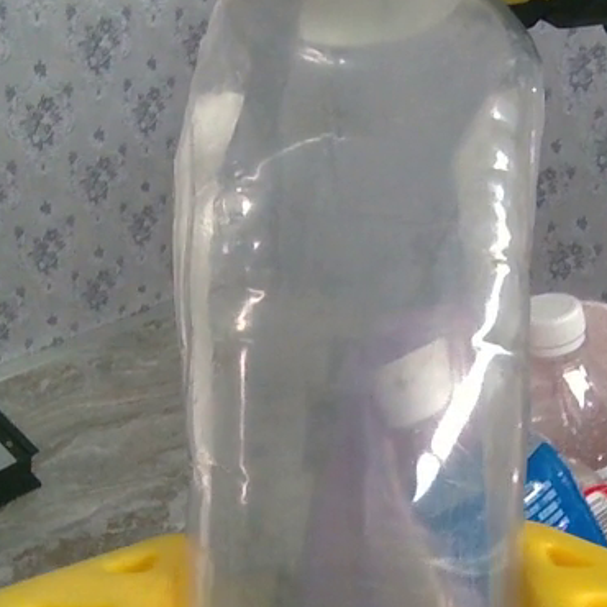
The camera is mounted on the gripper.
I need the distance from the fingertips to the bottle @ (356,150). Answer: 5.8 centimeters
